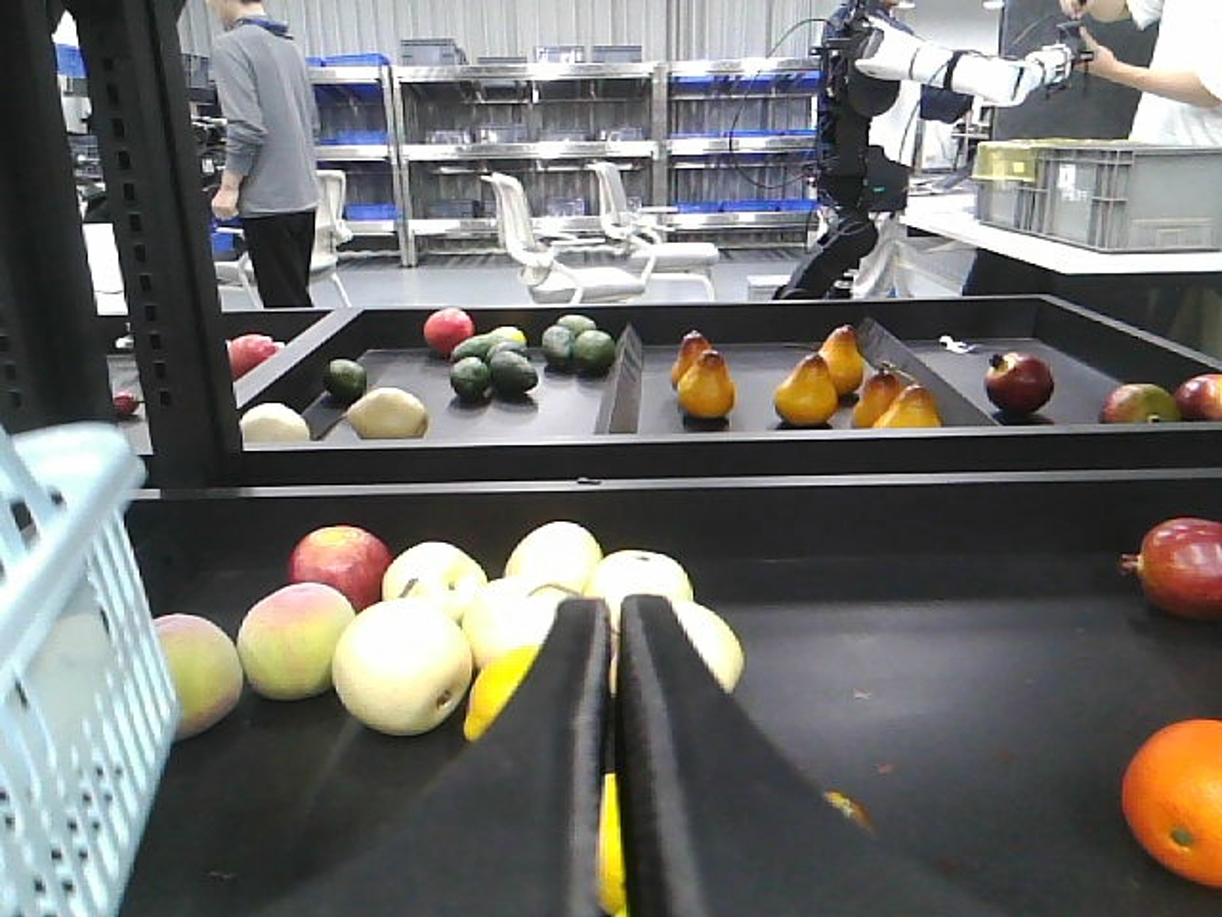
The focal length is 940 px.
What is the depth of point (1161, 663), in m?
0.664
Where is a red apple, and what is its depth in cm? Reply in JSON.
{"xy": [447, 325], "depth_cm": 152.6}
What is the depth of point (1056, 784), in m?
0.548
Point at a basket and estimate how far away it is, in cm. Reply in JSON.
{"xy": [90, 698], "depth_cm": 38.8}
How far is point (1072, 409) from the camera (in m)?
1.223
